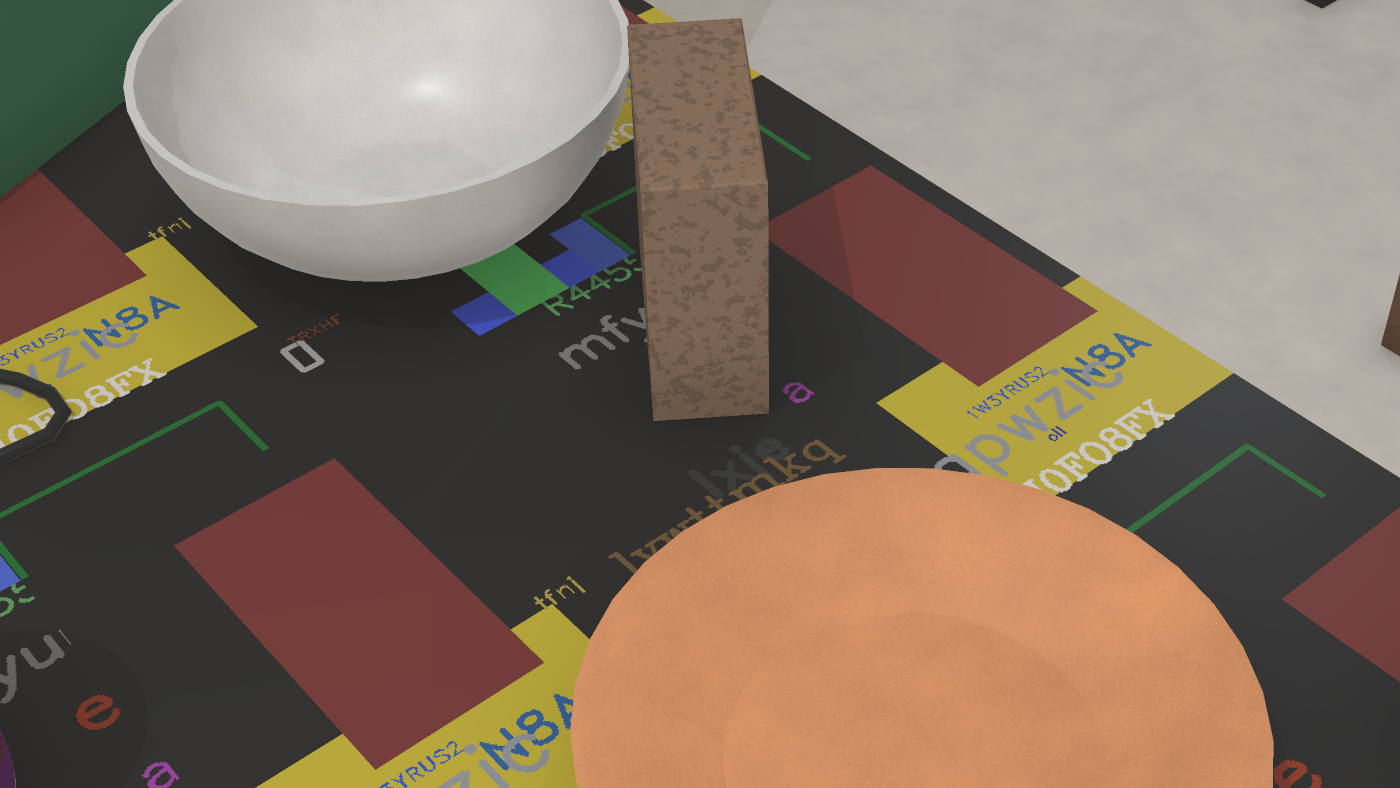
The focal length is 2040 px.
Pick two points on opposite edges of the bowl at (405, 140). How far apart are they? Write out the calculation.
Physical size: about 14.3 cm
Opposite edges: (141, 140), (608, 140)
Apparent size = 608 - 141 = 467 px
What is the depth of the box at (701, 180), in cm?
61.3
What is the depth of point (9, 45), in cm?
69.1
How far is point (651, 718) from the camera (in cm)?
51.8
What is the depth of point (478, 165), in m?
0.71
